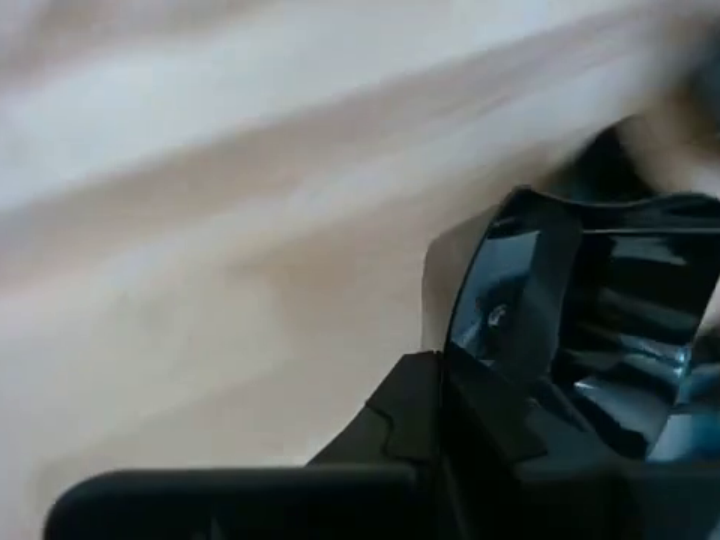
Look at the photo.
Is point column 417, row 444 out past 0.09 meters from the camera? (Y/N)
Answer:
N
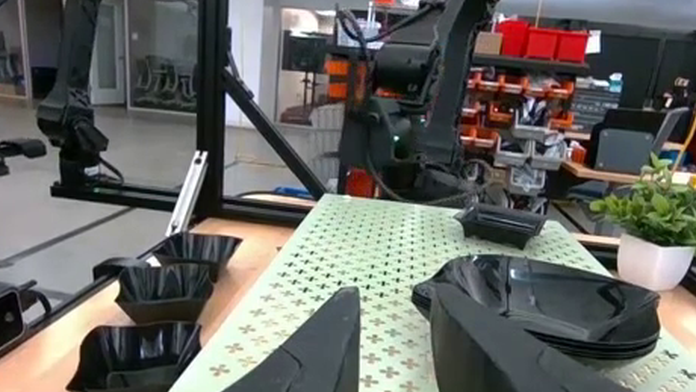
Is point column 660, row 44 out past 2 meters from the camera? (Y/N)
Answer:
Y
